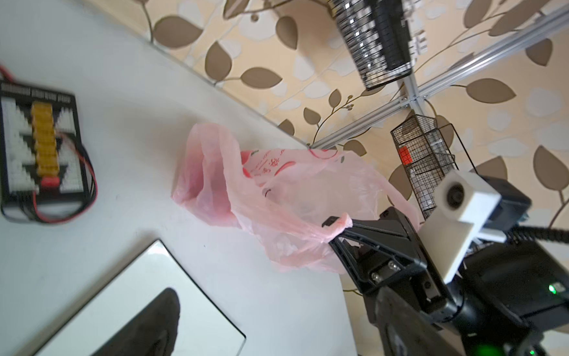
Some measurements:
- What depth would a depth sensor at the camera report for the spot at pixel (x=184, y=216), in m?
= 0.371
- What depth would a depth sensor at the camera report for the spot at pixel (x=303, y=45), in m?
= 0.543
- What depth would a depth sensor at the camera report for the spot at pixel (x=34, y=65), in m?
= 0.275
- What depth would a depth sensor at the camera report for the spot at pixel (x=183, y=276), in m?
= 0.323
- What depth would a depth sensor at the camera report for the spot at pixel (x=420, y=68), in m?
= 0.681
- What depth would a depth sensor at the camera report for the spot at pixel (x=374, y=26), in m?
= 0.355
